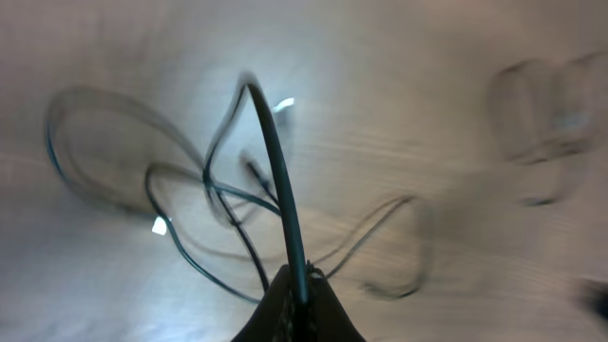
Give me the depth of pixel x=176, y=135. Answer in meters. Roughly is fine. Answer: 0.30 m
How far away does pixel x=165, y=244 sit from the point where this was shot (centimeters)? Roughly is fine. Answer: 32 cm
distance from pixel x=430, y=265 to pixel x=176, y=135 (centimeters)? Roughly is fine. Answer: 40 cm
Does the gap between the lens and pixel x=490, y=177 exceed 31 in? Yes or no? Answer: no
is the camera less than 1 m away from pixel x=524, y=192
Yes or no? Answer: yes
